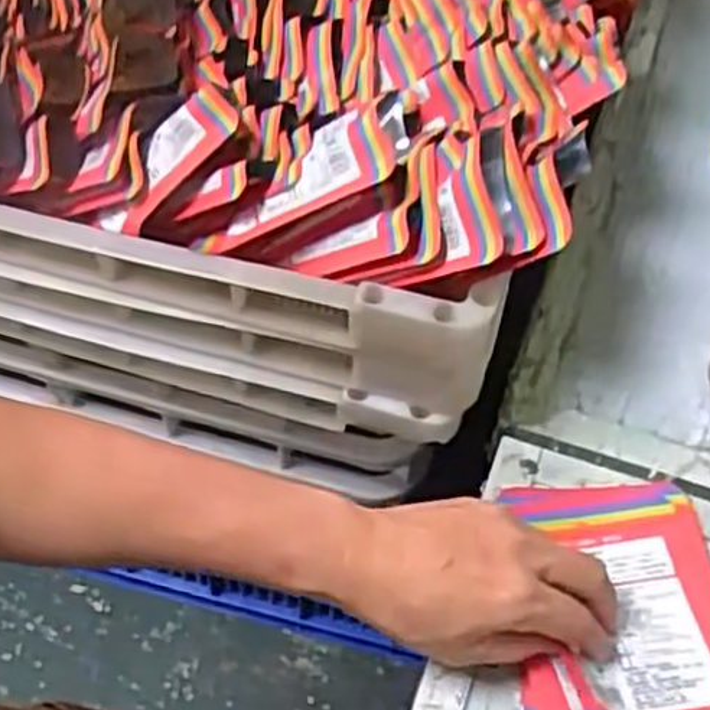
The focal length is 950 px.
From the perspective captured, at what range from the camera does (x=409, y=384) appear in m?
0.602

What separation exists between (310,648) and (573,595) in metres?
0.726

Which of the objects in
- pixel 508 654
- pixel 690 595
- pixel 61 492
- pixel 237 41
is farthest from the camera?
pixel 237 41

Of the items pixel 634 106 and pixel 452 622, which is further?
pixel 634 106

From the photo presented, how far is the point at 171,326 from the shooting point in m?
0.614

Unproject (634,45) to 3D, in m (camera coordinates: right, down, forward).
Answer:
(0.227, -0.256, 0.814)

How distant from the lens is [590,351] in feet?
2.165

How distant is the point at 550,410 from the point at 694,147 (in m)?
0.250

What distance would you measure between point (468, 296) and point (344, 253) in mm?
79

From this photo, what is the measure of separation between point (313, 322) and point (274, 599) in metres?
0.667

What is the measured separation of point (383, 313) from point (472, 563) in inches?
6.02

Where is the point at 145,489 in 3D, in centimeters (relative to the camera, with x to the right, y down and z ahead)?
(-10.0, 6.4, 44.1)

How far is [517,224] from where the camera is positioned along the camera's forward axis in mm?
535

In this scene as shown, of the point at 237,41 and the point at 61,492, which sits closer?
the point at 61,492

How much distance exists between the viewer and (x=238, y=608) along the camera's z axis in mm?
1168

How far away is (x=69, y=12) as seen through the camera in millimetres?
613

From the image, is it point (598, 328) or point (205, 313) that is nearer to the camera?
point (205, 313)

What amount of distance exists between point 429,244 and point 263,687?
2.559ft

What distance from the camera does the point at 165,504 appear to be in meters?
0.443

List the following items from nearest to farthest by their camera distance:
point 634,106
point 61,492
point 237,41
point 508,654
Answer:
point 61,492 → point 508,654 → point 237,41 → point 634,106

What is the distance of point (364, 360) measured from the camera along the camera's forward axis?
0.597 metres

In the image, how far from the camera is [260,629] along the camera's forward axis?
3.839ft

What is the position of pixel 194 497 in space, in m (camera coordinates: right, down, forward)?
(-0.077, 0.068, 0.447)
